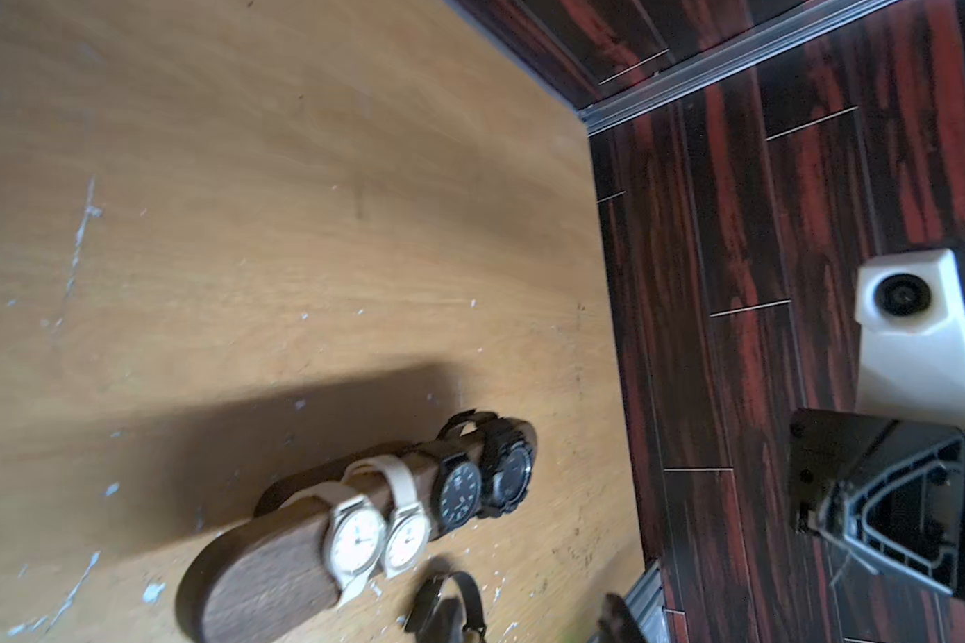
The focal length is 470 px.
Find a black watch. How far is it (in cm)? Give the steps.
Position in the image: (457, 490)
Endpoints: (446, 442), (462, 524)
Size in pixels = √((462 − 446)² + (524 − 442)²) = 84 px
Real size ≈ 5.2 cm
Depth = focal length × real size / size in pixels = 470 × 5.2 / 84 = 29.1 cm
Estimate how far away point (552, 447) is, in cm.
57.7
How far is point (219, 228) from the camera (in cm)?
28.5
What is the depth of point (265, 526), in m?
0.207
